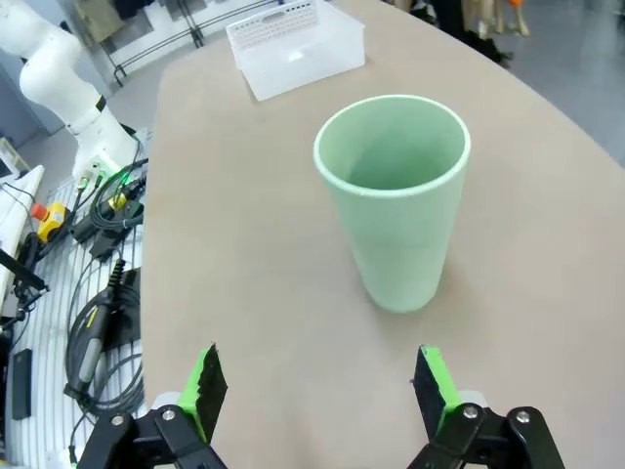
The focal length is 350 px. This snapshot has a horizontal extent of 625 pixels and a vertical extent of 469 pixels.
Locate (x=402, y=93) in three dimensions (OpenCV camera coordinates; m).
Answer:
(0.128, -0.221, 0.471)

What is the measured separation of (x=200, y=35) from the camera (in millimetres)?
3156

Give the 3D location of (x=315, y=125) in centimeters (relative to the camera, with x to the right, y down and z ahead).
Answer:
(0.2, -16.6, 46.9)

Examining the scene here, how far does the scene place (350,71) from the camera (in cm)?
53.8

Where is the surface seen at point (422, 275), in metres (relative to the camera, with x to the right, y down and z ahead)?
(0.074, 0.020, 0.236)

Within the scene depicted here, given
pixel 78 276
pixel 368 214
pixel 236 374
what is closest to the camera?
pixel 368 214

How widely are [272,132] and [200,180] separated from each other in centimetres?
12.2

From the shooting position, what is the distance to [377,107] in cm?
21.4

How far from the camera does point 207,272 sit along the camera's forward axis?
36.7 centimetres

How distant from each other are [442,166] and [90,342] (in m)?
0.542

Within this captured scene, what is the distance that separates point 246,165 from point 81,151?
55.2cm

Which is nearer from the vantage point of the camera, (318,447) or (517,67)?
(318,447)

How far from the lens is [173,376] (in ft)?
1.000

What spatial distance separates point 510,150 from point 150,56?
4.023m

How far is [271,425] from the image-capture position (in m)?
0.261

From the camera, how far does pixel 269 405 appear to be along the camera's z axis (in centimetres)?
27.2

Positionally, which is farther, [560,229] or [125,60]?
[125,60]

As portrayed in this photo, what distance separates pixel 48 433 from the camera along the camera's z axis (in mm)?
436

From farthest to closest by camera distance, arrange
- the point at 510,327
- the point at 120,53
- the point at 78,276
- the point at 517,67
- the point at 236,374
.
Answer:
the point at 120,53, the point at 517,67, the point at 78,276, the point at 236,374, the point at 510,327

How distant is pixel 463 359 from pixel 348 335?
98 mm

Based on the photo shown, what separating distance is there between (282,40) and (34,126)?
4.346 m

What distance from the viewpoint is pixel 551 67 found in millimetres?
1767

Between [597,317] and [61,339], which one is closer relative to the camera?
[597,317]
